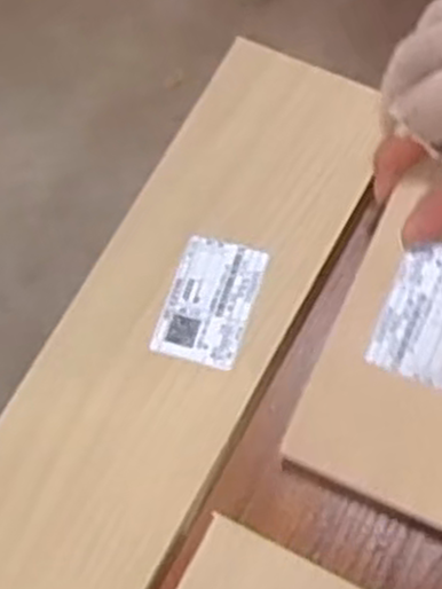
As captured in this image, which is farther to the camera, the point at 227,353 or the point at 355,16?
the point at 355,16

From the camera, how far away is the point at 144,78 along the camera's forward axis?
1.174 metres

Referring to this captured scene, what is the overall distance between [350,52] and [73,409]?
2.920 ft

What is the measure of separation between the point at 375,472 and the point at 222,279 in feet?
0.378

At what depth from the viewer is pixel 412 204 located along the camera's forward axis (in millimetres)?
383

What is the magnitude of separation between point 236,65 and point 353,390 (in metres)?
0.183

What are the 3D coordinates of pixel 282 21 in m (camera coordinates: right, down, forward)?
(0.084, -0.361, 1.188)

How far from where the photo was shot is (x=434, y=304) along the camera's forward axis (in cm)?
37.2

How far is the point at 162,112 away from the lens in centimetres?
115.6

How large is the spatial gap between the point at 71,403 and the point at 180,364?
0.052 meters

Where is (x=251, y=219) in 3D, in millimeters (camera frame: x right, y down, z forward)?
(15, -35, 423)

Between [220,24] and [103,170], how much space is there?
0.250m

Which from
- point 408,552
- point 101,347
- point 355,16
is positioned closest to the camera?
point 408,552

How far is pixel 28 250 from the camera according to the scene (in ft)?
3.836

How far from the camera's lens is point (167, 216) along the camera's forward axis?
0.428m

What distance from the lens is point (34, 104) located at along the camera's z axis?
1.207 meters

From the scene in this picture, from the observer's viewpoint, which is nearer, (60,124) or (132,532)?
(132,532)

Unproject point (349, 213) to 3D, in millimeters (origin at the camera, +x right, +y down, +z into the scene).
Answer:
(61, -38, 414)

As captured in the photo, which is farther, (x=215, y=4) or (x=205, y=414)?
(x=215, y=4)

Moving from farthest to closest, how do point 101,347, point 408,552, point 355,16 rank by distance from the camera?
point 355,16 → point 101,347 → point 408,552

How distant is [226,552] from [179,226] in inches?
6.13

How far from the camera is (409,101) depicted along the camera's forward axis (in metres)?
0.371

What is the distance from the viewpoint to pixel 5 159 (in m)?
1.205
